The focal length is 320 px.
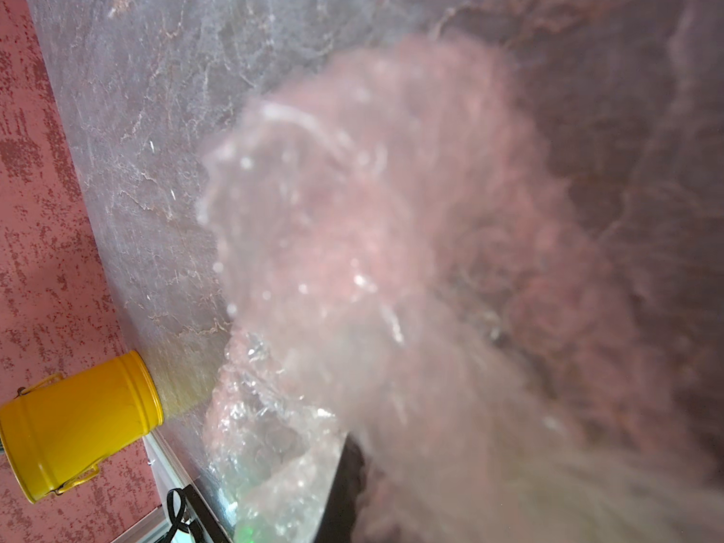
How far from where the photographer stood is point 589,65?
5.6 centimetres

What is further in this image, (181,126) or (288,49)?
(181,126)

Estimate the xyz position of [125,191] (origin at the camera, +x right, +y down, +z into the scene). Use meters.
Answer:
(-0.180, -0.056, 0.243)

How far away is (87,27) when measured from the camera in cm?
20.5

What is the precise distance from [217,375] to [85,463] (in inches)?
9.30

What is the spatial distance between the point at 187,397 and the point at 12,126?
33.5 cm

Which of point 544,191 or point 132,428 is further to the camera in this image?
point 132,428

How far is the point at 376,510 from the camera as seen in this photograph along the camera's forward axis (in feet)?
0.22

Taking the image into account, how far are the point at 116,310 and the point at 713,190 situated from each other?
1.623 ft

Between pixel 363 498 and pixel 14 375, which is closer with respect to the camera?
pixel 363 498

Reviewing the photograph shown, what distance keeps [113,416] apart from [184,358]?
16.4cm

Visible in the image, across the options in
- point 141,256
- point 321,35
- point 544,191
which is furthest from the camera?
point 141,256

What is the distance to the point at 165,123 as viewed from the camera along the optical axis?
0.552ft

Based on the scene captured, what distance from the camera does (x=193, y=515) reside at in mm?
369

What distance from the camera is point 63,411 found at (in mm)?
315

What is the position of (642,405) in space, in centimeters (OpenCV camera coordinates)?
(5.5, 2.5, 6.4)

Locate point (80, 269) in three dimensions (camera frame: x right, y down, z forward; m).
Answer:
(-0.364, -0.003, 0.413)

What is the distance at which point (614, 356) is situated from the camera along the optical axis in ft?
0.21

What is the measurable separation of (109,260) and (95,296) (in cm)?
13.3

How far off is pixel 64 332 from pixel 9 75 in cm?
27.8

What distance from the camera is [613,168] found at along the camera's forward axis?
0.187ft

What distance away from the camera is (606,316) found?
0.06m

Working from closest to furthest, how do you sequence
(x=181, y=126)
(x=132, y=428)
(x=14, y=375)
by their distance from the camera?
(x=181, y=126) < (x=132, y=428) < (x=14, y=375)
